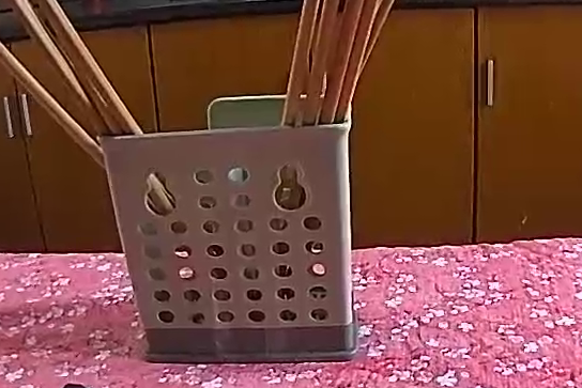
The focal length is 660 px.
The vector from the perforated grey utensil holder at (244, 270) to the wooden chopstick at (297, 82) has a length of 113mm.
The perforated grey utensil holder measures 127mm across.
